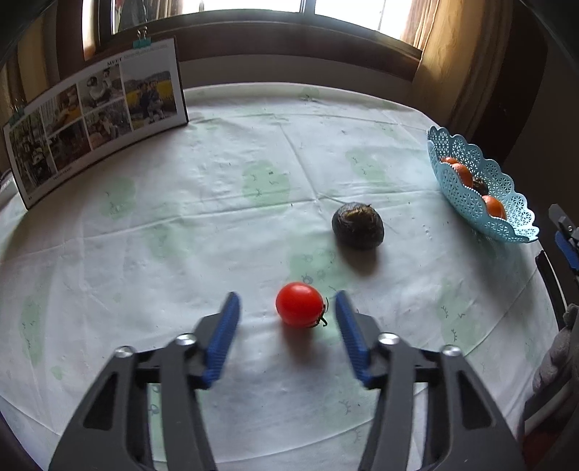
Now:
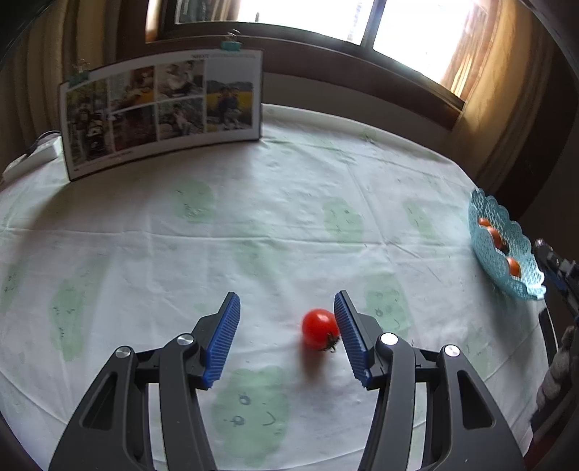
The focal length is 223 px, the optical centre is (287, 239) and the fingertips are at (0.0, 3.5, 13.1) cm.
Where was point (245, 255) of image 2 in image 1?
[155, 239]
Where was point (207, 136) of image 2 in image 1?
[135, 133]
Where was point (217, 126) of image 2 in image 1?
[142, 121]
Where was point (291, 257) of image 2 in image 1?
[201, 232]
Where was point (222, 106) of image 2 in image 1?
[143, 101]
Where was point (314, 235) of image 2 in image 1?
[229, 204]
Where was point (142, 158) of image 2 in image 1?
[81, 171]
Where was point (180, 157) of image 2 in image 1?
[112, 160]
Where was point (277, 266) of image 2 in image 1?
[185, 243]
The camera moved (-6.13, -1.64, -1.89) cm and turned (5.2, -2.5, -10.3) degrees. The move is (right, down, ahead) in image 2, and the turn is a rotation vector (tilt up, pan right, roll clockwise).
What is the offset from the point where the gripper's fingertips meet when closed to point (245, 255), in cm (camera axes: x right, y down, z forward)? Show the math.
Same point in image 1: (155, 239)
Lens distortion: too large to triangulate
Depth ≈ 17.5 cm
Right of the camera = (x - centre x) · depth / focal length = (245 - 287) · 17.5 / 223 = -3.3 cm
Down from the camera = (y - centre y) · depth / focal length = (255 - 239) · 17.5 / 223 = 1.3 cm
From the fingertips = (right, down, depth) - fingertips = (-3.3, 1.3, 17.5) - (0.0, 3.5, 13.1) = (-3.3, -2.2, 4.4) cm
Between the fingers? no
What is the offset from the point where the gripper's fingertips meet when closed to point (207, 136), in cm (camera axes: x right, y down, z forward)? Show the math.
Same point in image 1: (135, 133)
Lens distortion: too large to triangulate
Depth ≈ 26.6 cm
Right of the camera ≈ -10.8 cm
Down from the camera ≈ -14.0 cm
From the fingertips = (right, down, depth) - fingertips = (-10.8, -14.0, 26.6) - (0.0, 3.5, 13.1) = (-10.8, -17.5, 13.5) cm
Between the fingers? no
